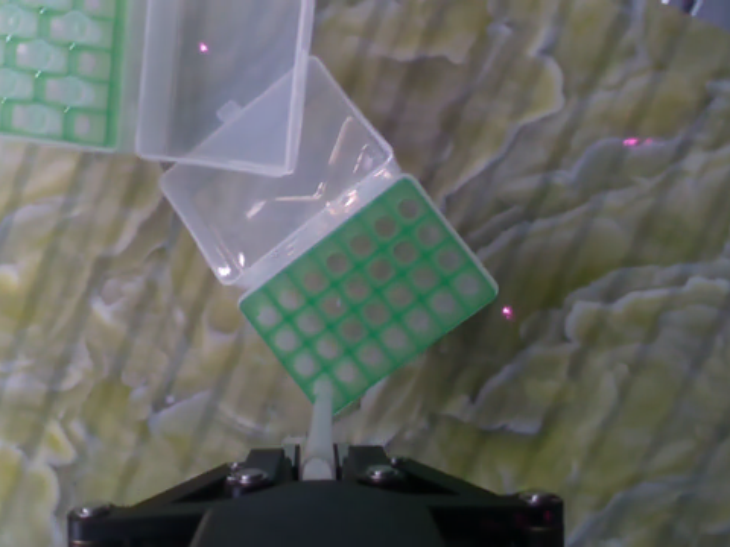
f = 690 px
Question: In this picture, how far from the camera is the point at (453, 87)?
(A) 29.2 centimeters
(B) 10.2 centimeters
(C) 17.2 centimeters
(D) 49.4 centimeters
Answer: (D)

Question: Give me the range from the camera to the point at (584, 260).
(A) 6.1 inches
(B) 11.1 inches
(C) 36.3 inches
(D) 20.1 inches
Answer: (D)

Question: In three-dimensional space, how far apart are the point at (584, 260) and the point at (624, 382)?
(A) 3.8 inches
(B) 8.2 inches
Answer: (A)

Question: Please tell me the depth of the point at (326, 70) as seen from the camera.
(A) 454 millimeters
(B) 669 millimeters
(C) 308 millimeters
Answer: (A)

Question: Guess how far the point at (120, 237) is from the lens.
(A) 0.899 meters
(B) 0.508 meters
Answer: (B)

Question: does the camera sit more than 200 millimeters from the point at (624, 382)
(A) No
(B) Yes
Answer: (B)

